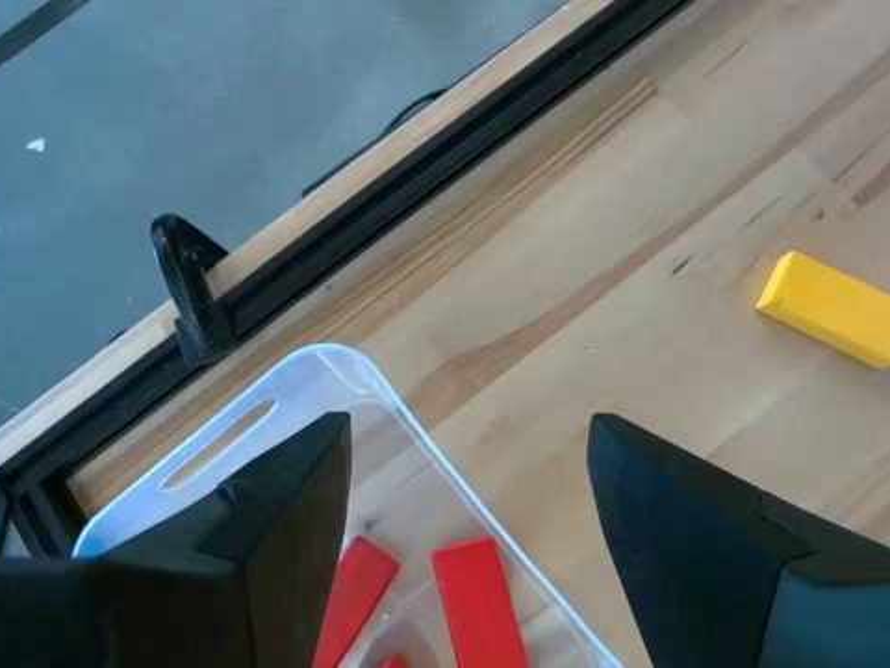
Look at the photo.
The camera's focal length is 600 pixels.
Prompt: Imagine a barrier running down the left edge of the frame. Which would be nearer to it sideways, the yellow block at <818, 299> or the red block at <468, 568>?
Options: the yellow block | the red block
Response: the red block

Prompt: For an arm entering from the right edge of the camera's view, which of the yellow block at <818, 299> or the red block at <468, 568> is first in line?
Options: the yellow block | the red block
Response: the yellow block

